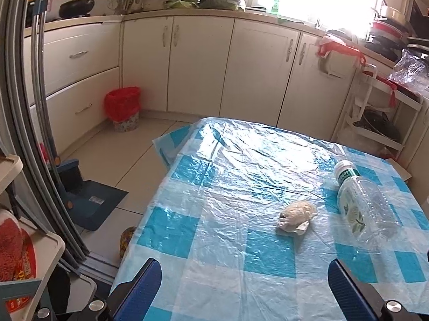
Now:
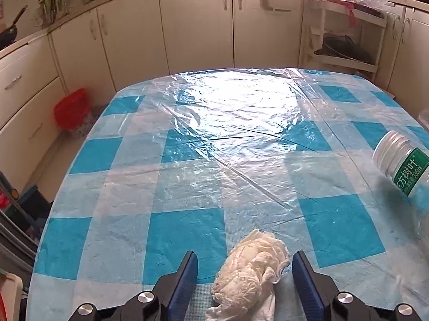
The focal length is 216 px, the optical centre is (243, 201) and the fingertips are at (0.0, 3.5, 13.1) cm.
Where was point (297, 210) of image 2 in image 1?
[333, 249]
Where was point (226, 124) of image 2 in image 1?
[293, 182]
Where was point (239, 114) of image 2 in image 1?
[301, 177]
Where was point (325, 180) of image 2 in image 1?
[350, 234]
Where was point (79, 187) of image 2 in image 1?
[182, 191]
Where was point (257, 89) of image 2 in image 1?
[313, 158]
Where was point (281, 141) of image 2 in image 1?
[327, 204]
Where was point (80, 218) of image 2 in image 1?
[187, 216]
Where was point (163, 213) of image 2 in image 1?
[256, 231]
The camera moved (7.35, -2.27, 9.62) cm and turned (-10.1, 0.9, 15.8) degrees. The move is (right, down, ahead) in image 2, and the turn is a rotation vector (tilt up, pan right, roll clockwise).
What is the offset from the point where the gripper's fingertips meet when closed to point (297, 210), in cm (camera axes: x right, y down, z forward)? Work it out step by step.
In image 1: (333, 249)
Lens distortion: too large to triangulate
Depth ≈ 15.4 cm
Right of the camera ≈ 4.0 cm
Down from the camera ≈ 0.7 cm
Offset = (right, down, depth) - fingertips = (4.0, 0.7, 15.4) - (0.0, 3.5, 13.1) = (4.0, -2.8, 2.3) cm
Is that point where the fingertips would close? no
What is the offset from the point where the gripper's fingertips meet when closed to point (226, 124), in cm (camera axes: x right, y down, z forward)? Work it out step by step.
In image 1: (293, 182)
Lens distortion: small
Corrected for the turn = (293, 182) rotated by (10.1, -0.9, -15.8) degrees = (279, 130)
Disparity in x = 279 - 226 = 53 px
Pixels from centre = 279 - 243 = 36 px
Depth = (focal length * move right - pixels from centre * move ahead) / disparity = (216 * 7.35 - 36 * 9.62) / 53 = (1587.6 - 346.32) / 53 = 1241.28 / 53 = 23.4 cm
Right of the camera ≈ -1.9 cm
Down from the camera ≈ -8.7 cm
Offset = (right, down, depth) - fingertips = (-1.9, -8.7, 23.4) - (0.0, 3.5, 13.1) = (-1.9, -12.2, 10.3) cm
Is that point where the fingertips would close? no
